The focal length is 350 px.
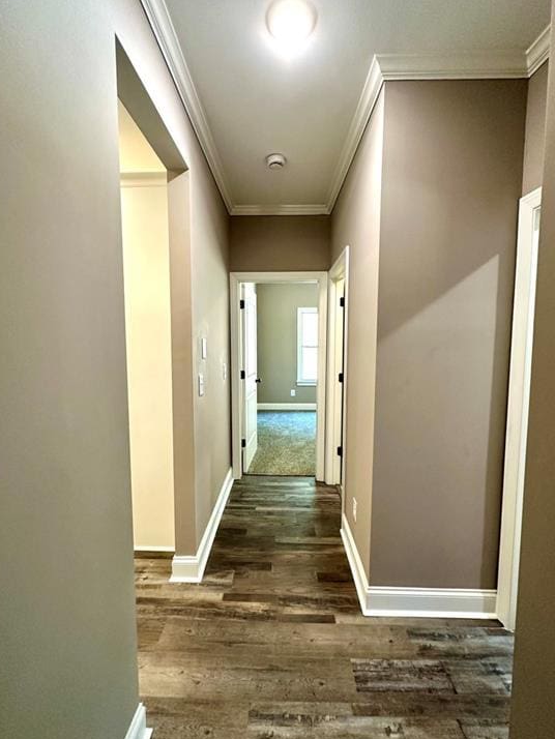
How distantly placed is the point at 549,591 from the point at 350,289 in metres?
1.93

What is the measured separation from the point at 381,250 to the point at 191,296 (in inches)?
40.9

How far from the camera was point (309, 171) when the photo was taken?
2521 millimetres

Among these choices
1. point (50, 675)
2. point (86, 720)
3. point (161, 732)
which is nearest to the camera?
point (50, 675)

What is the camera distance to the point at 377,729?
1314mm

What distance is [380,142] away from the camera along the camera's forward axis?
5.39ft

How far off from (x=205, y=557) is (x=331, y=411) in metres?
1.70

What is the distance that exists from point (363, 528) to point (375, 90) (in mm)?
2256

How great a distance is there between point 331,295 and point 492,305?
1699 mm

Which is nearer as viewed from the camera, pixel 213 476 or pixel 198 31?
pixel 198 31

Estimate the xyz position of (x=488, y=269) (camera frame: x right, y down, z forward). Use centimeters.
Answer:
(101, -48, 167)

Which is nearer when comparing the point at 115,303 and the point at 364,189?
the point at 115,303

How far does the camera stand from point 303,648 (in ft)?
5.39

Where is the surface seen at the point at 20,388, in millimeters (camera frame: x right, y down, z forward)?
(-495, 36, 660)

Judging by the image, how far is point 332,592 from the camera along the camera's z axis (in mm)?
1998

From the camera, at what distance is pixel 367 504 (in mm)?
1888

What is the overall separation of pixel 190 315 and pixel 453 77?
1.69m

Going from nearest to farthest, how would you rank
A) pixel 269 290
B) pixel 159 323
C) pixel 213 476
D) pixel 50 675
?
1. pixel 50 675
2. pixel 159 323
3. pixel 213 476
4. pixel 269 290

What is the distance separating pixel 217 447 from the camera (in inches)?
112

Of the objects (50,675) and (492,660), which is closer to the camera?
(50,675)

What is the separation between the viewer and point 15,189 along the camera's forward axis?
63 centimetres

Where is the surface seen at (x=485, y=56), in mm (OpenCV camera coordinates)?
(900, -1360, 1487)

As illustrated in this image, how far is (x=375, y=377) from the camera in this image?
68.4 inches
